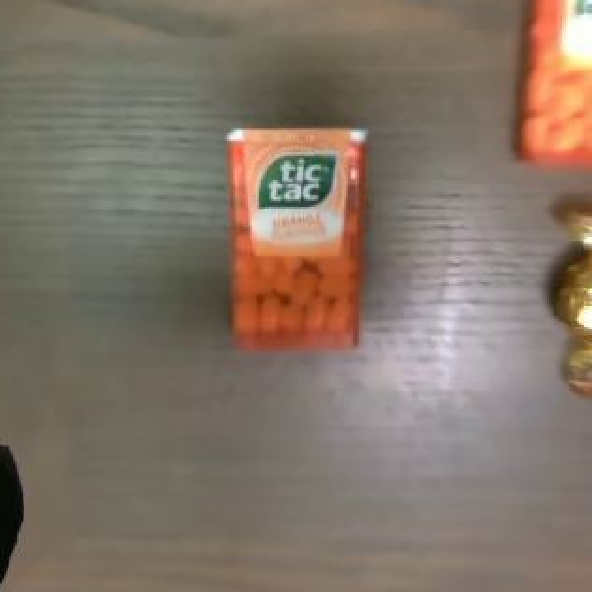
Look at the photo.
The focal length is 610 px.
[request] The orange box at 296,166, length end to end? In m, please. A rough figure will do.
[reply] Approx. 0.06 m
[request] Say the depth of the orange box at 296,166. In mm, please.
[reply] Approx. 167 mm
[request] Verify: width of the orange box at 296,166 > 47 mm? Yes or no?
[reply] No
